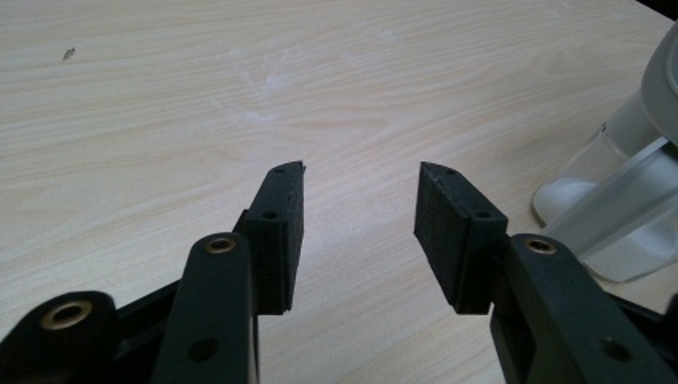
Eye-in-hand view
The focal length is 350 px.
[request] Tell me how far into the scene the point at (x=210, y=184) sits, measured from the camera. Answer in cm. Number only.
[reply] 20.1
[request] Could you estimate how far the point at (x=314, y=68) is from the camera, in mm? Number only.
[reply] 284
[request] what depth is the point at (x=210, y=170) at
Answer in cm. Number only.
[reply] 20.7
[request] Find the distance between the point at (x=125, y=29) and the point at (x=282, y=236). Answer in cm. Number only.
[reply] 28.9
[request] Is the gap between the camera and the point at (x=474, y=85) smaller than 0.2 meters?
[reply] no
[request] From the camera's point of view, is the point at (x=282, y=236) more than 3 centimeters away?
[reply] yes
